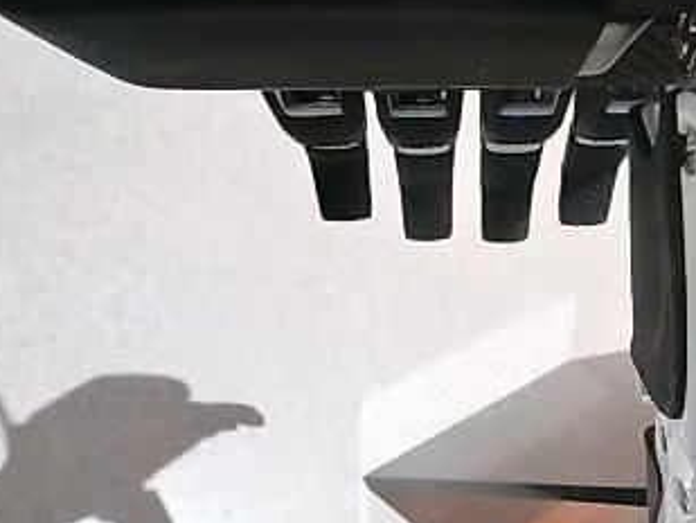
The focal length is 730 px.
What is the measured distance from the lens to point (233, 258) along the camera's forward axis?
0.622 meters

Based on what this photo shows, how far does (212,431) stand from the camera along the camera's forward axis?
1.843ft

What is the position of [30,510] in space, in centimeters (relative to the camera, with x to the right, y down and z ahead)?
(-20.0, 16.1, 50.6)

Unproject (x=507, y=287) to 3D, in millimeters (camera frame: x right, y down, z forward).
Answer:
(161, 26, 716)

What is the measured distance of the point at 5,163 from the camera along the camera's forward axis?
1.924ft

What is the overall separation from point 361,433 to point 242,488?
0.103 m

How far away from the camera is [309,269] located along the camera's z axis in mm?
642

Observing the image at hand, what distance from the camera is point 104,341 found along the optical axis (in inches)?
22.06

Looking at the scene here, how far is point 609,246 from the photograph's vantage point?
788 millimetres

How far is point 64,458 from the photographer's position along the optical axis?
20.61 inches

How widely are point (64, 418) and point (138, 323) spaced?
0.269ft

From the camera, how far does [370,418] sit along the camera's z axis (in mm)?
609

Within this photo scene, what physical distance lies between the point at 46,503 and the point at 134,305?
14.6 cm

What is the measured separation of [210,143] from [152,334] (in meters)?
0.177

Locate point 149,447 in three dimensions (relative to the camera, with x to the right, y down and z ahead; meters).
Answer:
(-0.137, 0.132, 0.543)

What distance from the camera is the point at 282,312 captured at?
0.618 meters

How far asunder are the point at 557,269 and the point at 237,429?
0.371m

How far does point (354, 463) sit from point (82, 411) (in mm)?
201
